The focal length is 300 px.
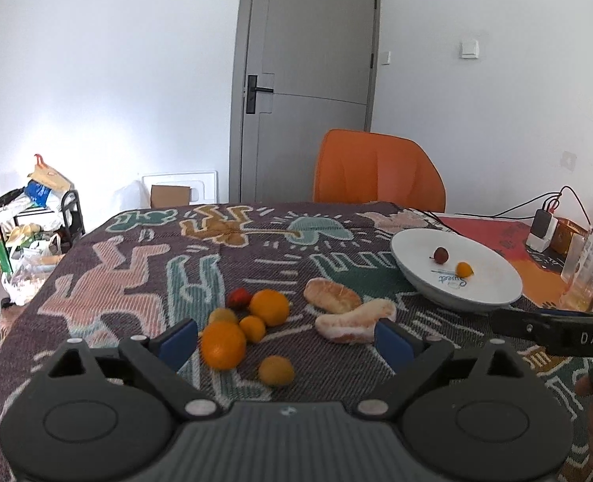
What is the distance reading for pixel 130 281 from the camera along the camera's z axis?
1.012ft

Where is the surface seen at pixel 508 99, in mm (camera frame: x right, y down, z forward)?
(774, -523, 768)

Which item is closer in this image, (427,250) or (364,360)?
(364,360)

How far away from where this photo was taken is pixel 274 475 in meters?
0.039

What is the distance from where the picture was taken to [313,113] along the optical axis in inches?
65.31

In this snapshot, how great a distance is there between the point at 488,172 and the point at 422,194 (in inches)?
13.67

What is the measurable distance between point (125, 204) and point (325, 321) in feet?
4.937

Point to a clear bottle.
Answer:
(591,272)

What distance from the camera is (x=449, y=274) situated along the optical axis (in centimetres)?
38.2

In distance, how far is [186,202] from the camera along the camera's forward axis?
1.621 meters

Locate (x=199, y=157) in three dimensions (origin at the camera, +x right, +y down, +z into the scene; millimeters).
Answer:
(-559, -491, 1600)

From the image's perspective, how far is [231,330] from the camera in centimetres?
21.5

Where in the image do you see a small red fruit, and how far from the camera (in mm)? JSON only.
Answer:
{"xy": [238, 297], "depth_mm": 282}

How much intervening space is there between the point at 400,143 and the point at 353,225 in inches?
22.71

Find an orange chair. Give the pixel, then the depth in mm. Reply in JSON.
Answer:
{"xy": [378, 174], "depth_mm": 912}

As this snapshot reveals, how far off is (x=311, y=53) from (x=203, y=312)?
1.706m

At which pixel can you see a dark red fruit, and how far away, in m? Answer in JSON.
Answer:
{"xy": [441, 255], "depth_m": 0.406}

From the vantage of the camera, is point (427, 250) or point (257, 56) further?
point (257, 56)

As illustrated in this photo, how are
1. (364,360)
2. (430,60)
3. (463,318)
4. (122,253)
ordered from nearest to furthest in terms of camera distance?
(364,360)
(463,318)
(122,253)
(430,60)

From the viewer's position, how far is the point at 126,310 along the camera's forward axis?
0.844 ft

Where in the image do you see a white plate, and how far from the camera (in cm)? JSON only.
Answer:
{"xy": [488, 292], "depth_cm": 33.7}

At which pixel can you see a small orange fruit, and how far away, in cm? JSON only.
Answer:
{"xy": [464, 270], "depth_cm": 37.5}

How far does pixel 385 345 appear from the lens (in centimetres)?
12.3
